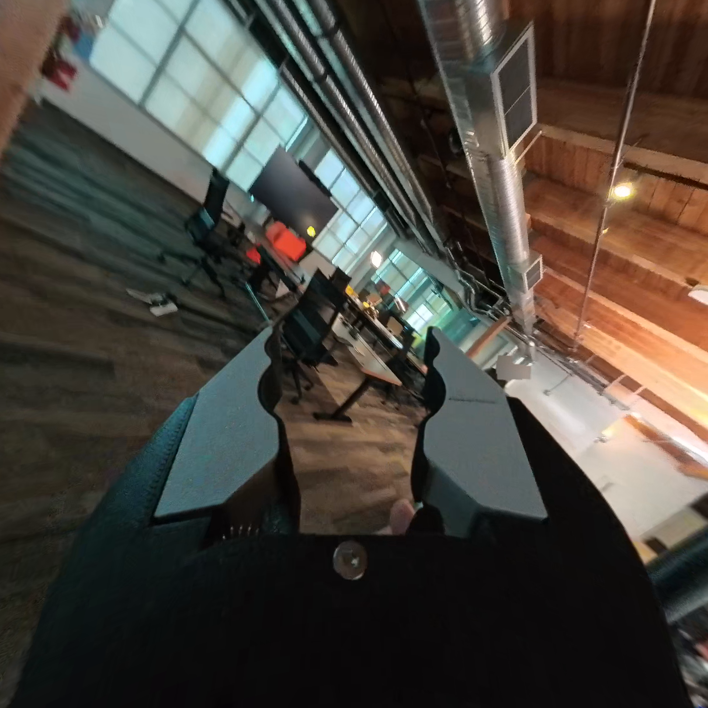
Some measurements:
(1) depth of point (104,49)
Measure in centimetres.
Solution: 429 cm, roughly.
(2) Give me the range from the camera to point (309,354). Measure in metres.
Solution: It's 2.35 m away.
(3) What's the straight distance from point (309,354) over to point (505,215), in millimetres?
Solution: approx 2592 mm
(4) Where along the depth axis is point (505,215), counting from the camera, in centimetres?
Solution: The camera is 316 cm from point (505,215).
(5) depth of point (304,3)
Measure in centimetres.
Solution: That's 302 cm.
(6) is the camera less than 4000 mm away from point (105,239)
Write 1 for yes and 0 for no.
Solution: 1
